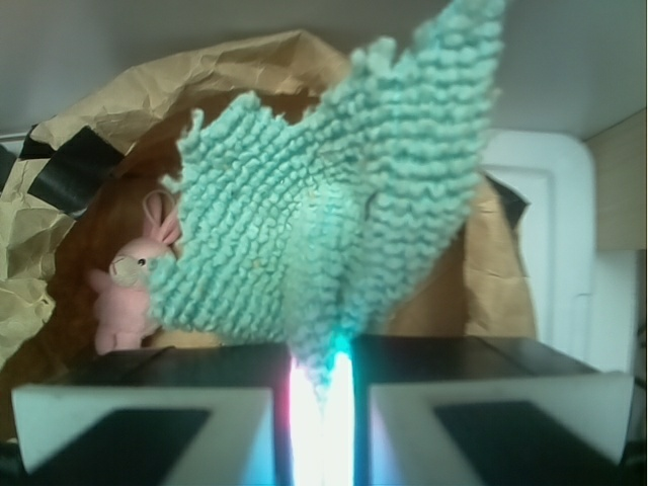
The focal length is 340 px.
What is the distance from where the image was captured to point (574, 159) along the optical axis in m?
0.200

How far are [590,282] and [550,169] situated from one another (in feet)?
0.254

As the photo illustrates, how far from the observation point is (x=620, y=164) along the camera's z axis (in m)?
0.167

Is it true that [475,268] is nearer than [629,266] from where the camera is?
Yes

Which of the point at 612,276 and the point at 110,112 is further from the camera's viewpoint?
the point at 612,276

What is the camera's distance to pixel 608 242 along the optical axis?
18.1cm

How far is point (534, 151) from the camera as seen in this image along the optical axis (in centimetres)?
20.1

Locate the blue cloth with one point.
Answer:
(334, 193)

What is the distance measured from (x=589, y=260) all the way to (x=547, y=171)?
0.064 m

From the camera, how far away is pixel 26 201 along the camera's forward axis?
0.143 meters

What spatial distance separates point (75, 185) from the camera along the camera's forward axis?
0.144 meters

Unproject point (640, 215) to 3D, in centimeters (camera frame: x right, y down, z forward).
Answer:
(17.3, -1.7, 15.5)

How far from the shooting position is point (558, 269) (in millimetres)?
201

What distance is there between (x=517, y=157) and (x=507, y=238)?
0.118 m

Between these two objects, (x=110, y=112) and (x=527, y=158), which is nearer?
(x=110, y=112)

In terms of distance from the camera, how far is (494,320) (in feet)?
0.379

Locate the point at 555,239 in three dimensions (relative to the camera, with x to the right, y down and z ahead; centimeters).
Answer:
(15.5, -0.5, 20.1)

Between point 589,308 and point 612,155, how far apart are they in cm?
9.6
